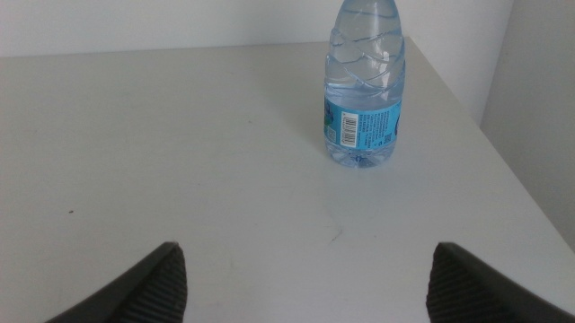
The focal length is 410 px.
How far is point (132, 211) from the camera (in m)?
0.334
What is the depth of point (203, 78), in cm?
52.8
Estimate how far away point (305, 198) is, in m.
0.342
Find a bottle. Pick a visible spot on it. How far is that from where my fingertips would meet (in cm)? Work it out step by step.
Where the fingertips would meet: pixel (310, 269), depth ~ 11.9 cm
Bottle: pixel (366, 57), depth ~ 30.8 cm
Forward = object depth - fingertip depth = 30.8 - 11.9 = 18.9 cm
Right of the fingertips ~ 5.3 cm
Down from the fingertips ~ -11.0 cm
Total distance = sqrt(forward**2 + right**2 + down**2) = sqrt(18.9**2 + 5.3**2 + (-11.0)**2) = 22.5 cm
